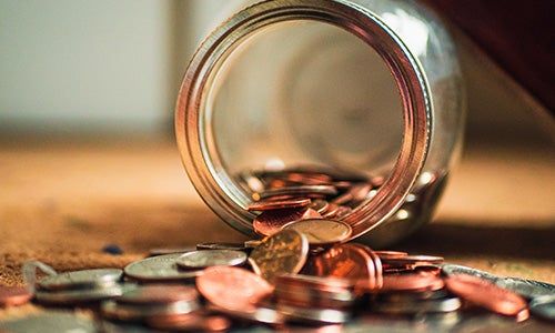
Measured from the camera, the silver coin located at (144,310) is nine inches away.
